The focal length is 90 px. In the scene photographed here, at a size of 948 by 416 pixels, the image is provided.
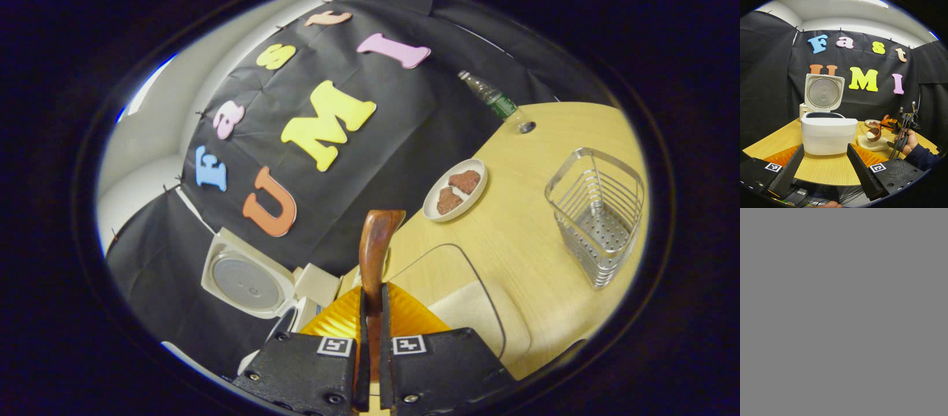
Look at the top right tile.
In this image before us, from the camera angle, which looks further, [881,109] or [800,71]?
[881,109]

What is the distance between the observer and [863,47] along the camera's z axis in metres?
0.936

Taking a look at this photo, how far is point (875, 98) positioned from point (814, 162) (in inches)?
36.95

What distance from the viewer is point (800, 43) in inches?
32.46

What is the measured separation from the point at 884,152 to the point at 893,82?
0.933 m

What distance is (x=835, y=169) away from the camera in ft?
0.793

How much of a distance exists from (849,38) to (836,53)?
1.138ft

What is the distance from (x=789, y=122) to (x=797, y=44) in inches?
44.58

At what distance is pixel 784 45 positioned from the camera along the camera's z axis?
663 mm

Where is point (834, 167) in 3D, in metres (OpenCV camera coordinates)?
(-0.023, 0.255, 0.255)

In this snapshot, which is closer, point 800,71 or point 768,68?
point 768,68

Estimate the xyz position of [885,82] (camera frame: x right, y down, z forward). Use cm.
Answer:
(50.8, -29.4, 100.5)

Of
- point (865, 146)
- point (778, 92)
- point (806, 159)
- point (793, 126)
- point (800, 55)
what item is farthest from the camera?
point (800, 55)

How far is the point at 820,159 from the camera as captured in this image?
0.290m

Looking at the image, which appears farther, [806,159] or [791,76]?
[791,76]

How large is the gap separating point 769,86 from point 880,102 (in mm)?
1182

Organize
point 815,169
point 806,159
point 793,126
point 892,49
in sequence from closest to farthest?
1. point 815,169
2. point 806,159
3. point 793,126
4. point 892,49

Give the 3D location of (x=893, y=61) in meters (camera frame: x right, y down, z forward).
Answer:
(0.683, -0.630, 0.970)

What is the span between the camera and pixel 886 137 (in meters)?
0.544

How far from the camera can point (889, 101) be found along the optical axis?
3.339 feet

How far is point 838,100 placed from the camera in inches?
22.07

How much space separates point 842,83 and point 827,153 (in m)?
0.429

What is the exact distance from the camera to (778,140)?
34.0 cm
